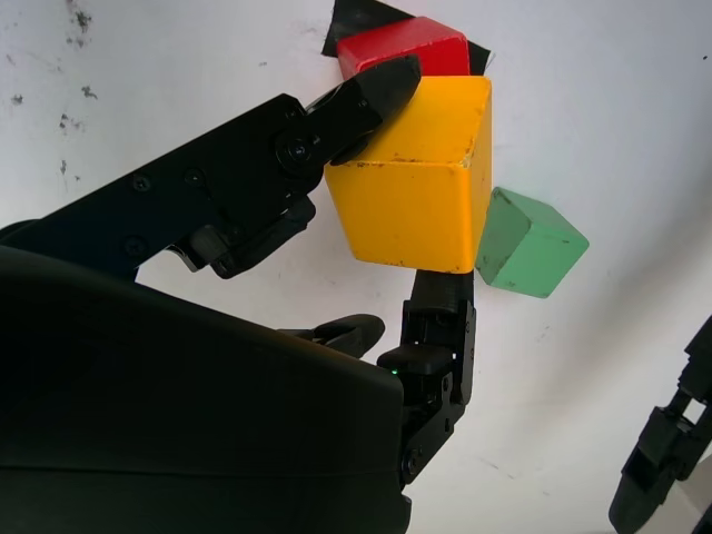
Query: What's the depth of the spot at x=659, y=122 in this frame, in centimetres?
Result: Its depth is about 27.9 cm.
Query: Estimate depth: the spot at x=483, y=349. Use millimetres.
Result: It's 385 mm away.
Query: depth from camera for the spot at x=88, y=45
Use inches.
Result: Somewhere near 7.5 in.
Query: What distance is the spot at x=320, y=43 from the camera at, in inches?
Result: 8.2 in from the camera.
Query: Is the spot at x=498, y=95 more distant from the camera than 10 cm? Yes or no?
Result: yes
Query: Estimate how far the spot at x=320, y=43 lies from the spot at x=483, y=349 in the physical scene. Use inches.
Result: 11.1 in or so.
